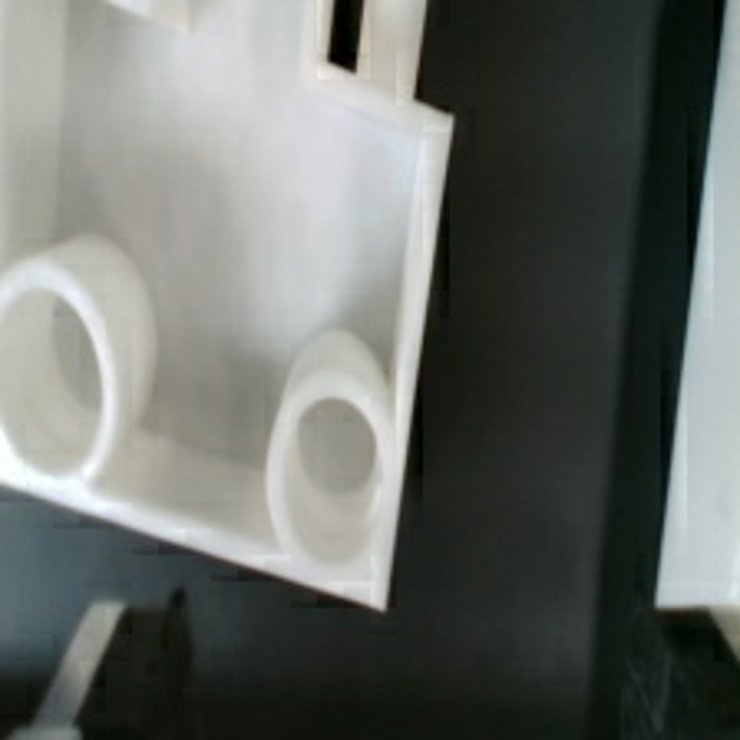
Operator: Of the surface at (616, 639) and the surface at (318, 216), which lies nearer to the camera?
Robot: surface at (318, 216)
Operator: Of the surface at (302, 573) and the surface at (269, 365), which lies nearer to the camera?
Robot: surface at (302, 573)
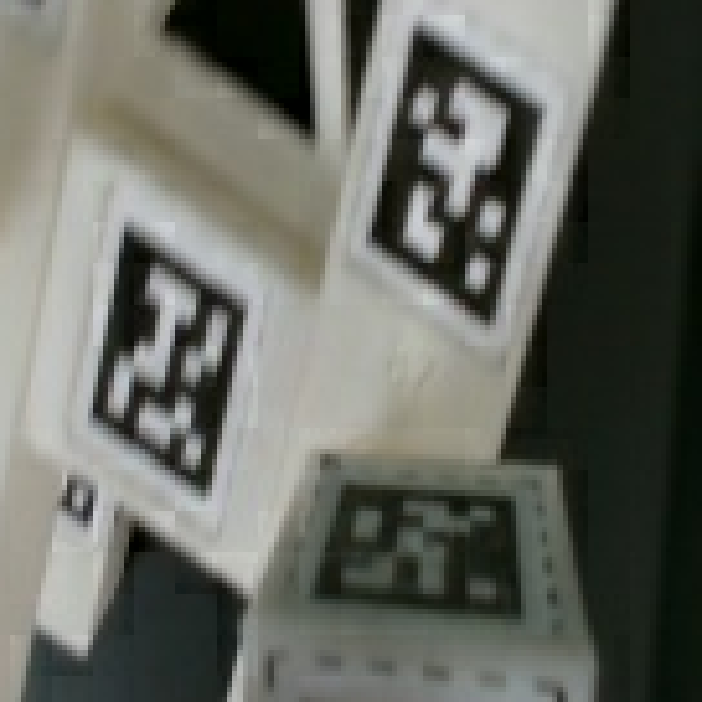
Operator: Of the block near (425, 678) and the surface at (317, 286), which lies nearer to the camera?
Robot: block near (425, 678)
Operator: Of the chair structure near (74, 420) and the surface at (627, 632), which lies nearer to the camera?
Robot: chair structure near (74, 420)
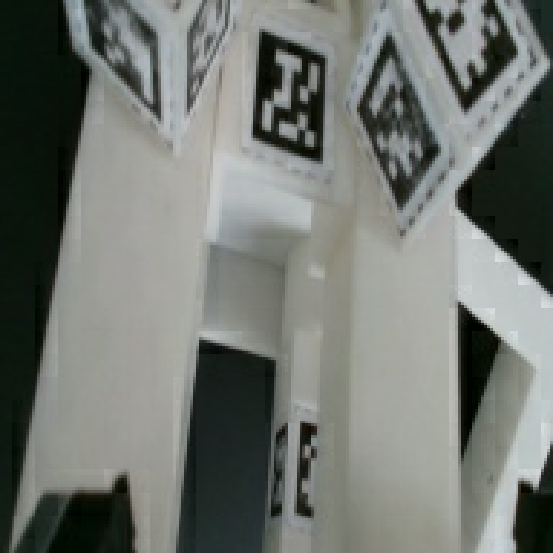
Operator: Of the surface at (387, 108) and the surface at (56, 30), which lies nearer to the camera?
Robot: surface at (387, 108)
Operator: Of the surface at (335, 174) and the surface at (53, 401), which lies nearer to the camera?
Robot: surface at (53, 401)
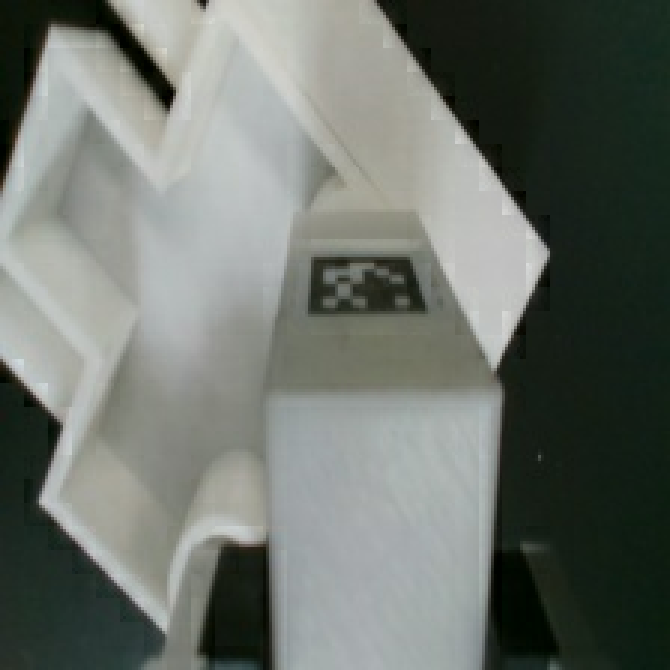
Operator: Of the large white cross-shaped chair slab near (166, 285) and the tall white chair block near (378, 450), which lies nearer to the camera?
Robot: tall white chair block
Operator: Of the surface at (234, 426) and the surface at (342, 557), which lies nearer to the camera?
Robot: surface at (342, 557)
